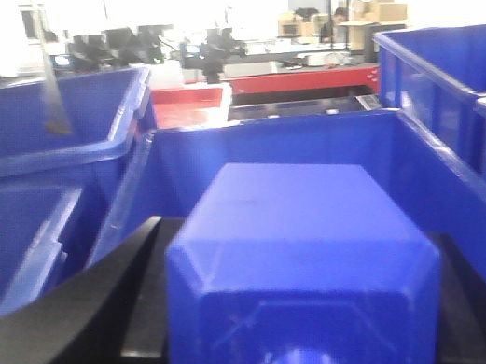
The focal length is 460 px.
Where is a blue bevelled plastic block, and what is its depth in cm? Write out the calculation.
Pixel: (303, 280)
Edge pixels: (168, 282), (437, 282)
Span in pixels = 437 - 168 = 269 px
Actual span ≈ 4.4 cm
Depth = focal length × actual span / span in pixels = 460 × 4.4 / 269 = 7.5 cm
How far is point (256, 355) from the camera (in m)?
0.071
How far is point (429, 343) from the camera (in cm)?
7.5
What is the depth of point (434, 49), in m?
1.079
